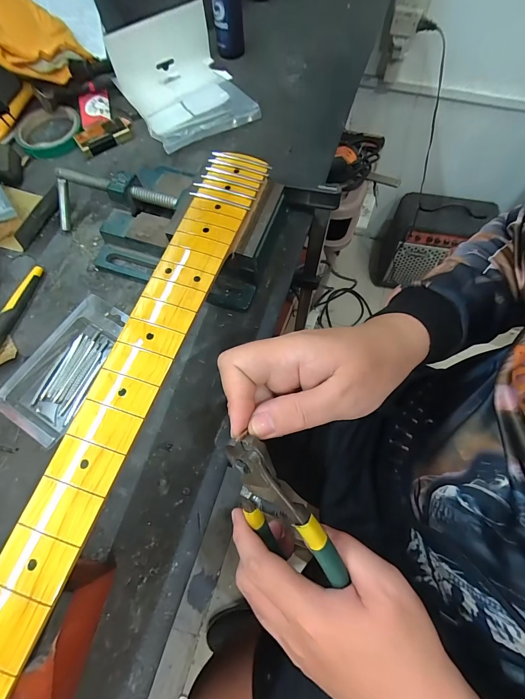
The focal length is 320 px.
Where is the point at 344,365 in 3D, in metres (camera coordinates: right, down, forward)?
(0.052, 0.011, 0.202)

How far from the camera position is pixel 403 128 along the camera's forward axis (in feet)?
3.137

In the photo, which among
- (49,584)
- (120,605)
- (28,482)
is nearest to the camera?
(49,584)

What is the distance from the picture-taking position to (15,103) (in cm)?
46.1

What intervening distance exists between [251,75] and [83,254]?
1.199ft

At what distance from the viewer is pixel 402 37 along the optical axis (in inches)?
29.92

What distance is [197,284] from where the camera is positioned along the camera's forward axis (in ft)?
0.910

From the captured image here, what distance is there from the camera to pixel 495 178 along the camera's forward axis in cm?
105.0

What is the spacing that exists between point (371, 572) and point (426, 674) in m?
0.057

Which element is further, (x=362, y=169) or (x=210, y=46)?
(x=362, y=169)

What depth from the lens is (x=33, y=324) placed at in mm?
345

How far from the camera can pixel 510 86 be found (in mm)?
811

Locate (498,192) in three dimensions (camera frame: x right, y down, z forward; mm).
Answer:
(776, -511, 1086)

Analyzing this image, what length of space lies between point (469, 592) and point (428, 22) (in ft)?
3.334

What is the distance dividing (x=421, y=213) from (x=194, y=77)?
75.9cm

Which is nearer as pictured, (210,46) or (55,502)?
(55,502)

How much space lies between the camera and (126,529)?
0.855ft

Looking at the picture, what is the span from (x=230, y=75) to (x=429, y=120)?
2.298 feet

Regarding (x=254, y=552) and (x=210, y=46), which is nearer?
(x=254, y=552)

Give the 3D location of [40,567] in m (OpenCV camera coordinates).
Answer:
(-0.136, 0.134, 0.188)

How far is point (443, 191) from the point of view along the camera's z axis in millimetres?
1100

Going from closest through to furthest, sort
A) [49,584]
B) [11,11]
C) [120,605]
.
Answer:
[49,584] < [120,605] < [11,11]
